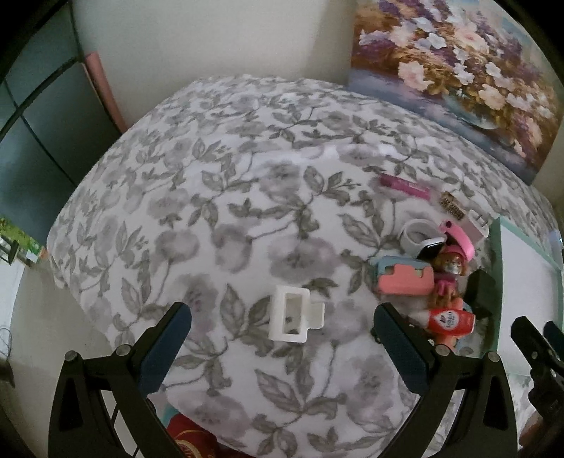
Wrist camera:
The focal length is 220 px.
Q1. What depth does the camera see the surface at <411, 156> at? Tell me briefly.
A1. Maybe 30.0cm.

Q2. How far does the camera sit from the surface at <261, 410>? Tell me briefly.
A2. The surface at <261, 410> sits about 16.4cm away.

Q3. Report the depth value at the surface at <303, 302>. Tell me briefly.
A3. 19.4cm or so.

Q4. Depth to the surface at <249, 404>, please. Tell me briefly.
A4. Roughly 16.8cm.

